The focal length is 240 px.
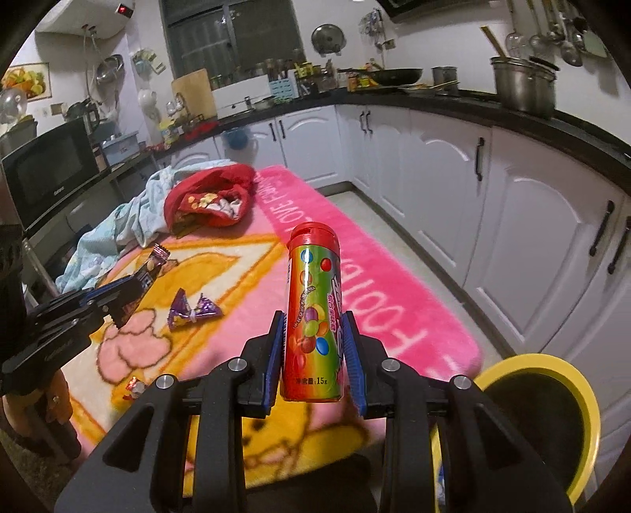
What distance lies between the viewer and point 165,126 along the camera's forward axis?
1.507 meters

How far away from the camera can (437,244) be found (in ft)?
2.937

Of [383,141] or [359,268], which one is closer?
[359,268]

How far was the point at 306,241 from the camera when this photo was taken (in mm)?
124

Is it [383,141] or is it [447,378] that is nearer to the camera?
[447,378]

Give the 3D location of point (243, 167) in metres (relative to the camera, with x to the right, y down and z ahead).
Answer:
(-0.167, -0.219, 0.536)

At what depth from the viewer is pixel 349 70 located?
957mm

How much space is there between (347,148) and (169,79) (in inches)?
64.18

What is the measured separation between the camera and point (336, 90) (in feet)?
4.786

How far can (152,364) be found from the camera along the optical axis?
243 millimetres

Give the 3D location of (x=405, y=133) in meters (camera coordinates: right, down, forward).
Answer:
(0.367, -0.502, 0.824)

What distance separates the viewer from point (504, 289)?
1.822ft

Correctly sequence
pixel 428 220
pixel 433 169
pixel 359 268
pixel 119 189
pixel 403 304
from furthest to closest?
pixel 119 189 > pixel 428 220 > pixel 433 169 > pixel 359 268 > pixel 403 304

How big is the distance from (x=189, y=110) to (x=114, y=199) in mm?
919

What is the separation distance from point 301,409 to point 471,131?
732 mm

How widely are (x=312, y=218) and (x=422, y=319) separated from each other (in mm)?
275

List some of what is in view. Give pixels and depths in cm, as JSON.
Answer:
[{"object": "purple wrapper", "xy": [193, 312], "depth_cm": 28.2}, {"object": "small candy tube", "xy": [314, 316], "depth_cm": 10.4}, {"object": "small red-and-white wrapper", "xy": [134, 385], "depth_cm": 20.3}]

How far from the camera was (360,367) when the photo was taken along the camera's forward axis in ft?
0.260
